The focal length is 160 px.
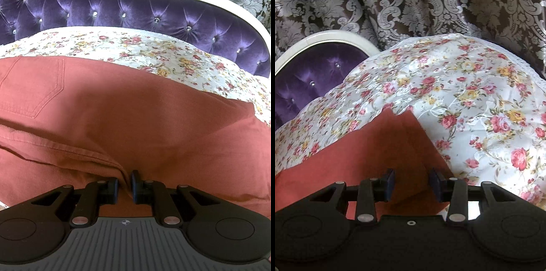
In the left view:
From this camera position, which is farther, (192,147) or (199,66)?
(199,66)

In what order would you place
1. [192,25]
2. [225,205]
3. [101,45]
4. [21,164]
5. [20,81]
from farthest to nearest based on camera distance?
1. [192,25]
2. [101,45]
3. [20,81]
4. [21,164]
5. [225,205]

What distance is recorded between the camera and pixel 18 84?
16.6cm

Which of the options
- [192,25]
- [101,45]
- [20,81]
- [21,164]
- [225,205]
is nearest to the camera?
[225,205]

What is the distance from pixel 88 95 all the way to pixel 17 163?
0.399 ft

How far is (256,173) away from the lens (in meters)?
0.162

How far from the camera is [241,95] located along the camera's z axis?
307 millimetres

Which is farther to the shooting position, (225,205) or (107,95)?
(107,95)

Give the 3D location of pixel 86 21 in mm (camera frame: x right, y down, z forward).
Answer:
(-157, -387, 397)

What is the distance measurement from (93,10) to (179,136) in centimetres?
49.4

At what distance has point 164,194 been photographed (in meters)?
0.084

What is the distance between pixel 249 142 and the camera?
17.7 centimetres

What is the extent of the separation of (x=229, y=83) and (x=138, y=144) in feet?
1.054

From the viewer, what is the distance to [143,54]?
0.321 m

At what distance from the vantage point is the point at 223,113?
7.41 inches

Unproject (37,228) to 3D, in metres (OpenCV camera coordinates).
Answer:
(-0.041, 0.039, 0.047)

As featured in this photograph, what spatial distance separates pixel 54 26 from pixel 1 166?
19.87 inches

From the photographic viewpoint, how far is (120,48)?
324 mm

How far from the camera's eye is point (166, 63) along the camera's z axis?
0.314 m

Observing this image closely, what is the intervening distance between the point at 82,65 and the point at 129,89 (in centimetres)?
7.4

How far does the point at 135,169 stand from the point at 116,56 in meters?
0.253

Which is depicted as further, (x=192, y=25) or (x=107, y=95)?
(x=192, y=25)

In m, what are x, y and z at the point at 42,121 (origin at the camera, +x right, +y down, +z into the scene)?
(-0.110, -0.018, 0.160)
